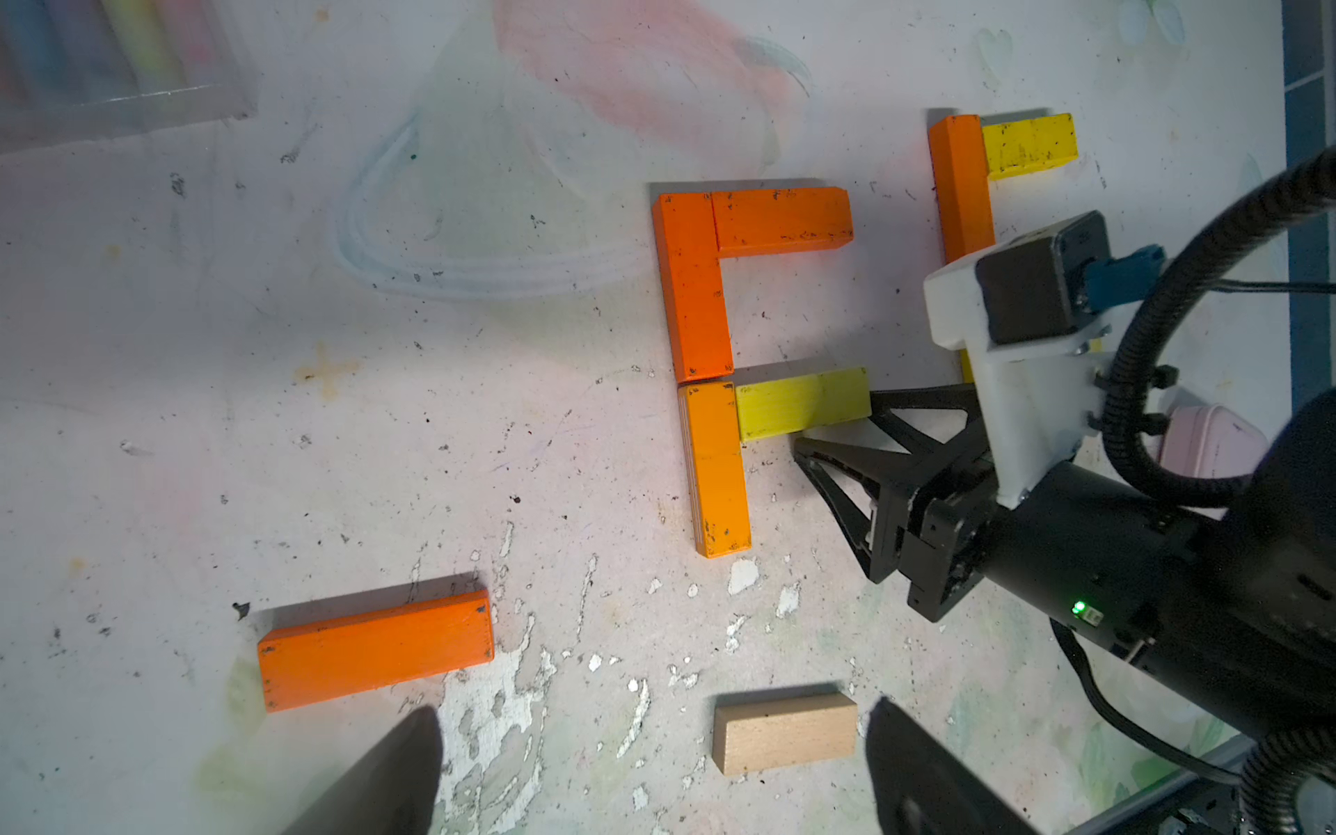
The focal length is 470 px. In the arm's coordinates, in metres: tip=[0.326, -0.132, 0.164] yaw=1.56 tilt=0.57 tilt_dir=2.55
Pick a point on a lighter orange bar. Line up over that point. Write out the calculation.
Lighter orange bar: at (714, 469)
Going straight down, the gripper lands at: (554, 554)
Error right in the picture ≈ 0.083 m
Error up in the picture ≈ 0.039 m
Picture right, in the arm's axes = (cos(yaw), sin(yaw)) = (cos(1.56), sin(1.56)) = (0.011, 1.000)
Picture up, in the arm's axes = (-sin(yaw), cos(yaw)) = (-1.000, 0.011)
Move = error right × picture right + error up × picture up = 0.083 × (0.011, 1.000) + 0.039 × (-1.000, 0.011) = (-0.038, 0.083) m
Goal = tip + move = (0.326, -0.132) + (-0.038, 0.083) = (0.288, -0.049) m
Distance to move = √((-0.038)² + 0.083²) = 0.091 m
Lined up before moving (within 0.02 m)? 0.091 ≥ 0.02, so no
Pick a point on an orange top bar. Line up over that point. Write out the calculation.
Orange top bar: at (781, 222)
Going straight down, the gripper lands at: (554, 554)
Error right in the picture ≈ 0.120 m
Error up in the picture ≈ 0.165 m
Picture right, in the arm's axes = (cos(yaw), sin(yaw)) = (cos(1.56), sin(1.56)) = (0.011, 1.000)
Picture up, in the arm's axes = (-sin(yaw), cos(yaw)) = (-1.000, 0.011)
Move = error right × picture right + error up × picture up = 0.120 × (0.011, 1.000) + 0.165 × (-1.000, 0.011) = (-0.164, 0.122) m
Goal = tip + move = (0.326, -0.132) + (-0.164, 0.122) = (0.162, -0.010) m
Distance to move = √((-0.164)² + 0.122²) = 0.204 m
Lined up before moving (within 0.02 m)? 0.204 ≥ 0.02, so no
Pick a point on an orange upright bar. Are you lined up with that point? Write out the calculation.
Orange upright bar: at (694, 289)
Going straight down, the gripper lands at: (554, 554)
Error right in the picture ≈ 0.070 m
Error up in the picture ≈ 0.127 m
Picture right, in the arm's axes = (cos(yaw), sin(yaw)) = (cos(1.56), sin(1.56)) = (0.011, 1.000)
Picture up, in the arm's axes = (-sin(yaw), cos(yaw)) = (-1.000, 0.011)
Move = error right × picture right + error up × picture up = 0.070 × (0.011, 1.000) + 0.127 × (-1.000, 0.011) = (-0.126, 0.071) m
Goal = tip + move = (0.326, -0.132) + (-0.126, 0.071) = (0.200, -0.061) m
Distance to move = √((-0.126)² + 0.071²) = 0.145 m
Lined up (within 0.02 m)? 0.145 ≥ 0.02, so no
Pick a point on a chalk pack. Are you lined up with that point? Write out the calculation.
Chalk pack: at (110, 58)
Going straight down, the gripper lands at: (554, 554)
Error right in the picture ≈ -0.161 m
Error up in the picture ≈ 0.186 m
Picture right, in the arm's axes = (cos(yaw), sin(yaw)) = (cos(1.56), sin(1.56)) = (0.011, 1.000)
Picture up, in the arm's axes = (-sin(yaw), cos(yaw)) = (-1.000, 0.011)
Move = error right × picture right + error up × picture up = -0.161 × (0.011, 1.000) + 0.186 × (-1.000, 0.011) = (-0.188, -0.159) m
Goal = tip + move = (0.326, -0.132) + (-0.188, -0.159) = (0.138, -0.291) m
Distance to move = √((-0.188)² + (-0.159)²) = 0.246 m
Lined up (within 0.02 m)? 0.246 ≥ 0.02, so no
